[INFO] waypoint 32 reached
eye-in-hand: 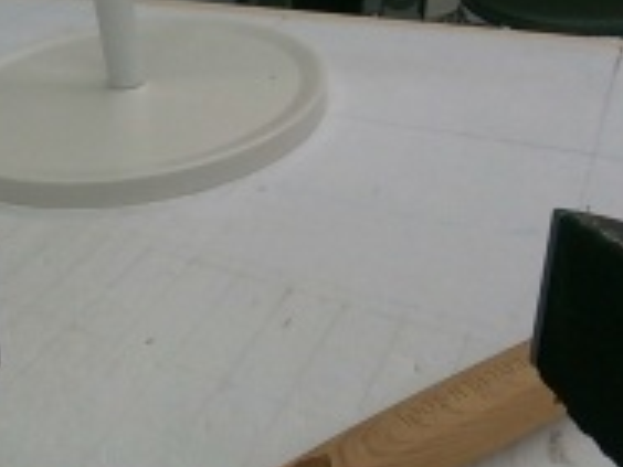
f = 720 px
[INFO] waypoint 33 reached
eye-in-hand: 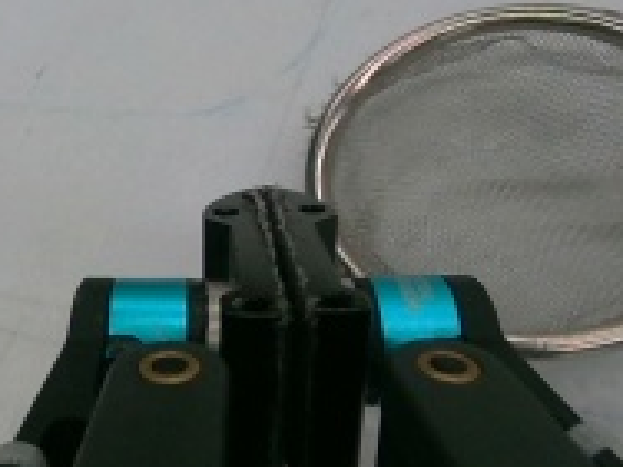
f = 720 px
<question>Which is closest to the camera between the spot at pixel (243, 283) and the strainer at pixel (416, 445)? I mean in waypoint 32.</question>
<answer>The strainer at pixel (416, 445)</answer>
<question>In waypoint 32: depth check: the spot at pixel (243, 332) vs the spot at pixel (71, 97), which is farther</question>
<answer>The spot at pixel (71, 97)</answer>
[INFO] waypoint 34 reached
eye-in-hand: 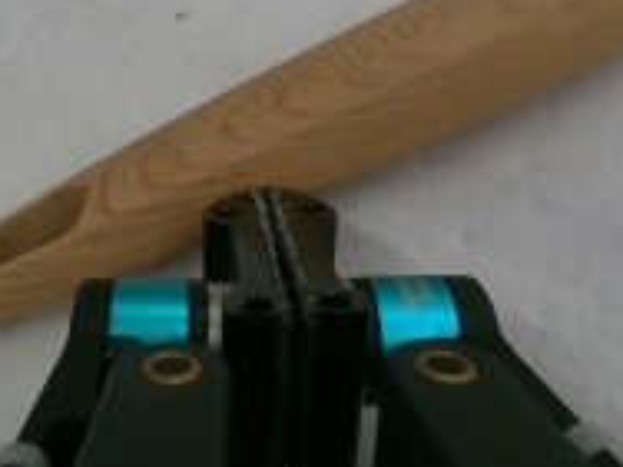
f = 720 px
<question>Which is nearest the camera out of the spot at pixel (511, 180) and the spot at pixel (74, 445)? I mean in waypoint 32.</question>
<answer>The spot at pixel (74, 445)</answer>
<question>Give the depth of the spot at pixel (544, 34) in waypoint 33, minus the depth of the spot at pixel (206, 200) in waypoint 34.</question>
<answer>5.0 centimetres</answer>
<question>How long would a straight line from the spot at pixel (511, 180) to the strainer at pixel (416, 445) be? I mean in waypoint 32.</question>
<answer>Roughly 16.2 centimetres</answer>
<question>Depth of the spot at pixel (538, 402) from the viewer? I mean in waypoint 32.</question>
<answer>Roughly 18.7 centimetres</answer>
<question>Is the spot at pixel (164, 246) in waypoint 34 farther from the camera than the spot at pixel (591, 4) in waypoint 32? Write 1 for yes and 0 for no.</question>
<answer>0</answer>
